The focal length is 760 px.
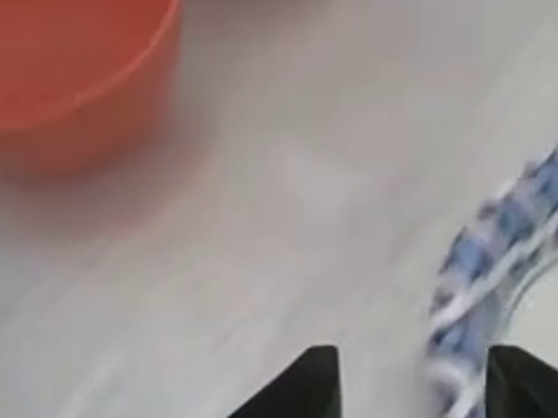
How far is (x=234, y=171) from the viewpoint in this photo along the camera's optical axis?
0.355m

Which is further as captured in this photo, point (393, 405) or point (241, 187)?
point (241, 187)

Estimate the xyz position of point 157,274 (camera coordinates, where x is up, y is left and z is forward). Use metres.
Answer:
(-0.028, 0.050, 0.323)

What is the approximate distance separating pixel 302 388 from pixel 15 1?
35.9 centimetres

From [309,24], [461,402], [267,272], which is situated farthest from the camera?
[309,24]

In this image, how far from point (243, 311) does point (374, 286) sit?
0.056 meters

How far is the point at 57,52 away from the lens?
1.290 ft

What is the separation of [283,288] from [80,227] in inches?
3.71

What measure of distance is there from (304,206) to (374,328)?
0.067 metres

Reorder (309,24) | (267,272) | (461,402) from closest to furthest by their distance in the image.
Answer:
(461,402) < (267,272) < (309,24)

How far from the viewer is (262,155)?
0.361m

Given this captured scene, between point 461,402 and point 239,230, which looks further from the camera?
point 239,230

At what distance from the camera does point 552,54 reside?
394mm

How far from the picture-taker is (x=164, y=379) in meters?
0.294

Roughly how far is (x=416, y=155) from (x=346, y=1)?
114 millimetres

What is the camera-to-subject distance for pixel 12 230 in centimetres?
33.8

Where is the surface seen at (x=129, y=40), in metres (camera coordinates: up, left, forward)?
(0.079, 0.069, 0.370)

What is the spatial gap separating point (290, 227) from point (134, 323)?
79 millimetres

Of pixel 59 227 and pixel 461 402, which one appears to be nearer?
pixel 461 402

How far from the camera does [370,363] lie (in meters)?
0.297

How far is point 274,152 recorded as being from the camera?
362 mm

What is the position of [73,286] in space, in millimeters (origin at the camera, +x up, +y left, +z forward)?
(-32, 84, 320)

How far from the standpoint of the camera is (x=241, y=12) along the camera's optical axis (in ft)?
1.383
